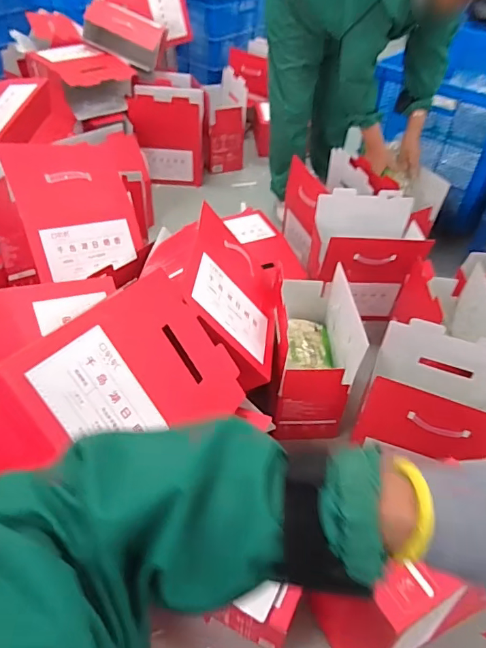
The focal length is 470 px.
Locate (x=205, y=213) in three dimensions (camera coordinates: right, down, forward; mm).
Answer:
(-90, -263, 1109)

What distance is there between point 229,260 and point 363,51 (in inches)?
33.37

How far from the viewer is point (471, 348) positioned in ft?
3.490

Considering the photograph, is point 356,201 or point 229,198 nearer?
point 356,201

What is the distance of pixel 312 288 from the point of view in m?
1.358

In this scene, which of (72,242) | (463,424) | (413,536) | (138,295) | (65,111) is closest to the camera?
(413,536)

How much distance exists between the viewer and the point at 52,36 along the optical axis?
7.389ft

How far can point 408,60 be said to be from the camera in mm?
1571

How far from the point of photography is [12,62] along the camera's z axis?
2.367 m

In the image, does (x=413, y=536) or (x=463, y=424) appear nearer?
(x=413, y=536)

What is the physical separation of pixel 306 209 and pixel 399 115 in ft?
1.663

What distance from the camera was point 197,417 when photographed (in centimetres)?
79.9

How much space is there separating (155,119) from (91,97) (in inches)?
11.40

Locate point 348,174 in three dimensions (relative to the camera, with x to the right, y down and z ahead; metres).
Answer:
(0.385, -0.548, 1.713)

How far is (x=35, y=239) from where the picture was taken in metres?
1.043

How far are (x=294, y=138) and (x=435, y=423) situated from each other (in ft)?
4.244

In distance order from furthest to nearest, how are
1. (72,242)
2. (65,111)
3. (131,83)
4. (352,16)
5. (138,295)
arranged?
1. (131,83)
2. (65,111)
3. (352,16)
4. (72,242)
5. (138,295)

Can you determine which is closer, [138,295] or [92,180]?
[138,295]

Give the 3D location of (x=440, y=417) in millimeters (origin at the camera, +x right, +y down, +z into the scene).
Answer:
(416, 197, 982)

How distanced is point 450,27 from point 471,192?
2.088ft

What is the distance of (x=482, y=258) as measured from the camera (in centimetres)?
129.7

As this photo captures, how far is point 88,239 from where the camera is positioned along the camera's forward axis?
44.97 inches

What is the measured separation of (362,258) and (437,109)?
103.4 centimetres
